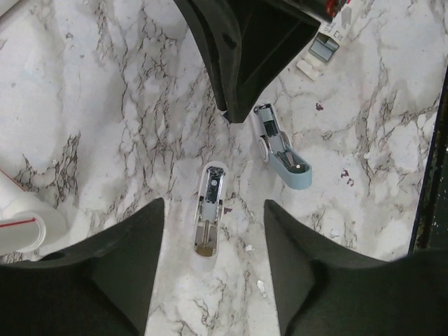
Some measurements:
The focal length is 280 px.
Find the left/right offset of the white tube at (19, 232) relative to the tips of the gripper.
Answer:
Looks like 14.7 cm to the left.
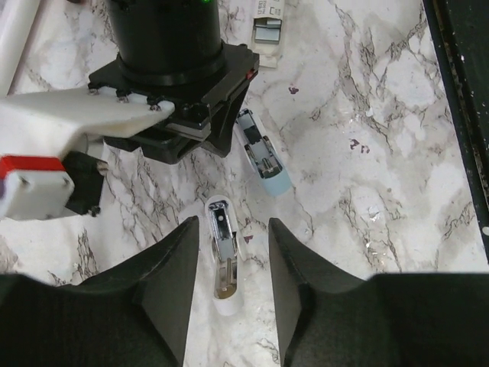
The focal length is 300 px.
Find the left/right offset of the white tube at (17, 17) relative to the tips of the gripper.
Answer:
Looks like 23.9 cm to the left.
